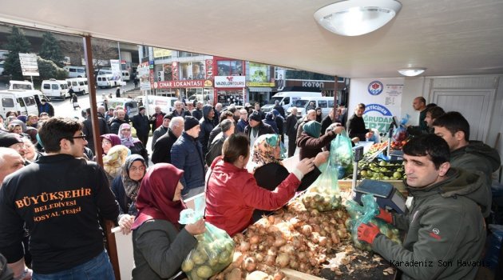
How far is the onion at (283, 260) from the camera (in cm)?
177.6
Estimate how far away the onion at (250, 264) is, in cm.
174.3
